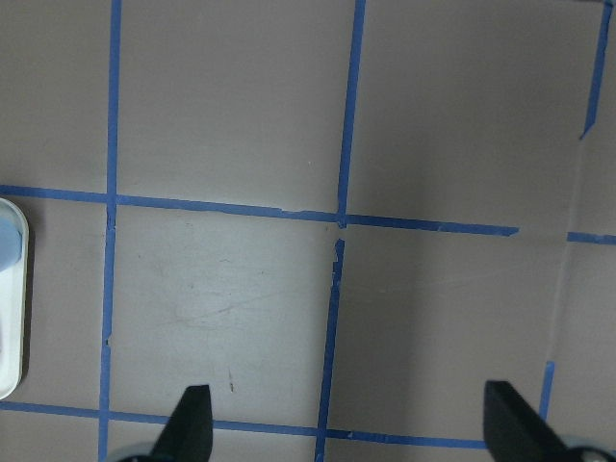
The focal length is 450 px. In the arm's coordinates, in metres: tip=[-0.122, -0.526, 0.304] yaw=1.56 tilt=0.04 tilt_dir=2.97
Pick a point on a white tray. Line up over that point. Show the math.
White tray: at (13, 276)
Spot straight below the gripper: (323, 264)
Gap right in the picture: about -0.323 m
Gap up in the picture: about -0.005 m
Picture right, in the arm's axes = (cos(yaw), sin(yaw)) = (cos(1.56), sin(1.56)) = (0.011, 1.000)
Picture up, in the arm's axes = (-sin(yaw), cos(yaw)) = (-1.000, 0.011)
Move = gap right * picture right + gap up * picture up = -0.323 * (0.011, 1.000) + (-0.005) * (-1.000, 0.011) = (0.001, -0.323) m
Target = tip + move = (-0.122, -0.526) + (0.001, -0.323) = (-0.121, -0.849) m
Length of the move = sqrt(0.001^2 + (-0.323)^2) = 0.323 m
Lined up to begin with (within 0.02 m)? 0.323 >= 0.02, so no
